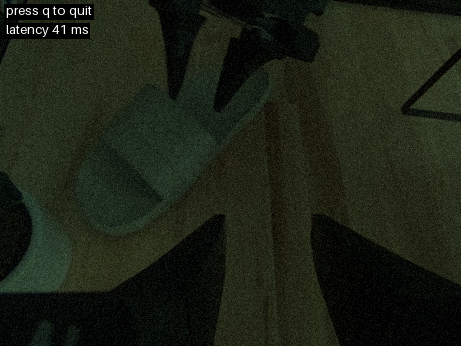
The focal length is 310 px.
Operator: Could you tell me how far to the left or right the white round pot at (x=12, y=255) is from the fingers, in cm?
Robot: left: 16.9 cm
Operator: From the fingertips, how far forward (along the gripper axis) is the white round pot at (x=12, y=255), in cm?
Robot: 8.2 cm
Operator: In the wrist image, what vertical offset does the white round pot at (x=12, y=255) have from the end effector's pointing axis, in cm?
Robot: down: 7.1 cm
